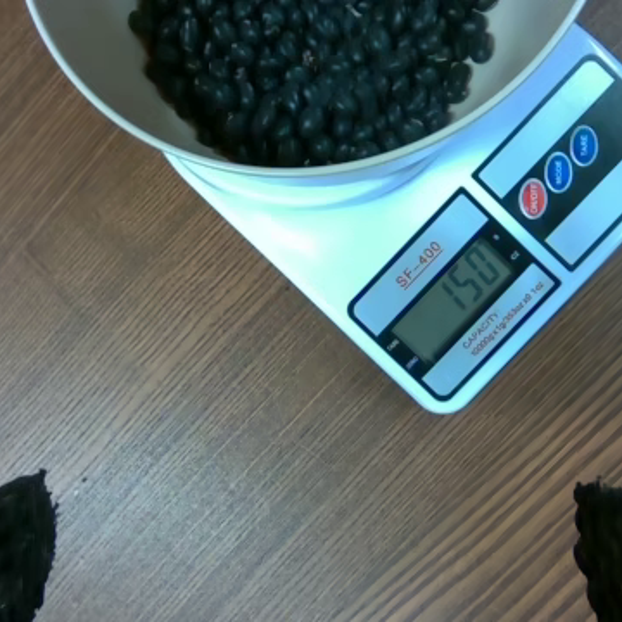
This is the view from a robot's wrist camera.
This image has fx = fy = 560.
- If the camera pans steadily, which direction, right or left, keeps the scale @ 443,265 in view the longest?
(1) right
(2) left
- 1
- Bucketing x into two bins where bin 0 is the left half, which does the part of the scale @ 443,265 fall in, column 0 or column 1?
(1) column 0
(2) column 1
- 2
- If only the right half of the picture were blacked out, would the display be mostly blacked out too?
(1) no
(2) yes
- 2
